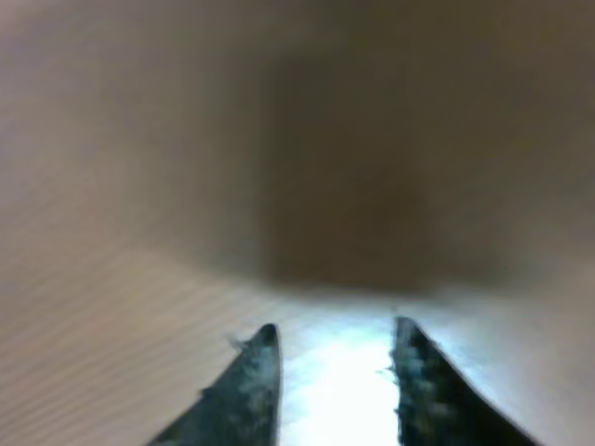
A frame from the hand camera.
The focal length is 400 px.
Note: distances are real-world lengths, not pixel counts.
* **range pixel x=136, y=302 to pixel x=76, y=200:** 0.044m
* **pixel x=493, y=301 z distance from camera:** 0.125m
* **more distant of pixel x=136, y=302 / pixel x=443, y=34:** pixel x=136, y=302
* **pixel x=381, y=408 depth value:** 0.136m
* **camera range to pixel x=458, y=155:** 0.125m
